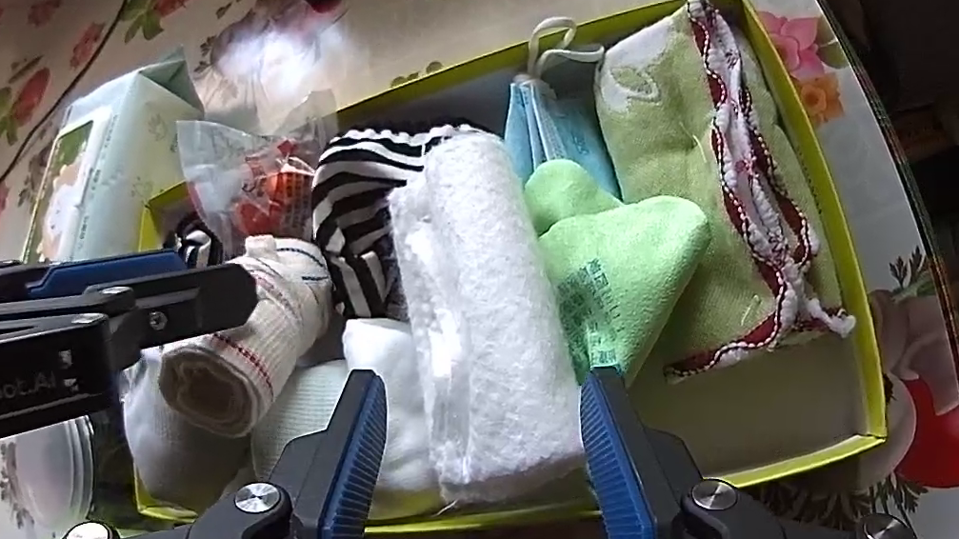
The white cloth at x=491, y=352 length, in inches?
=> 4.2 inches.
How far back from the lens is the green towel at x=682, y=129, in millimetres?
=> 172 millimetres from the camera.
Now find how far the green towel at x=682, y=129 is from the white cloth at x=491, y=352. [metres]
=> Looks like 0.090 metres.
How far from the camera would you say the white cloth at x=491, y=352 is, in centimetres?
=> Maybe 15.3 centimetres.
